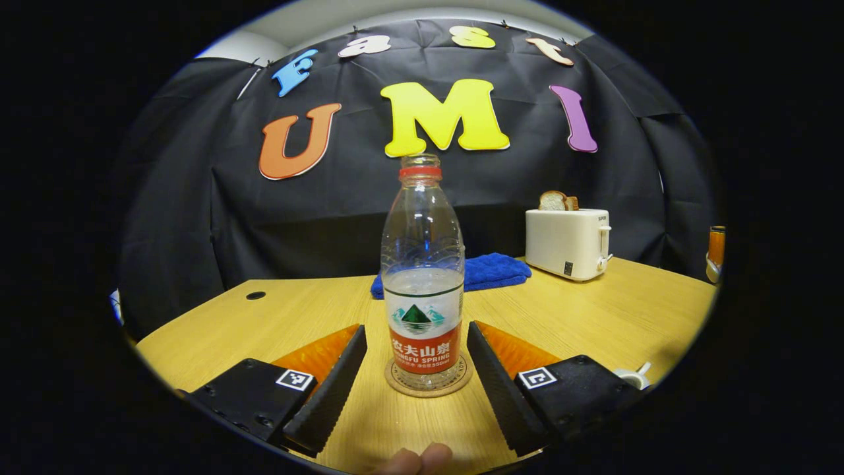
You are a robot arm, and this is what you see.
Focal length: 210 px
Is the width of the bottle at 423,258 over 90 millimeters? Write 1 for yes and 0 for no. 0
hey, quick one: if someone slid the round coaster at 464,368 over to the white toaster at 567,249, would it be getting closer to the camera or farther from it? farther
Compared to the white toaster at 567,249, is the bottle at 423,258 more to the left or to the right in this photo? left
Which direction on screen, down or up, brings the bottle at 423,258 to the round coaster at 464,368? down
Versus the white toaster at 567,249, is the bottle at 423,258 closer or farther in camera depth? closer
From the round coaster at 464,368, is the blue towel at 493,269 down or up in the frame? up
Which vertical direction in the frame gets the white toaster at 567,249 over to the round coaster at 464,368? down
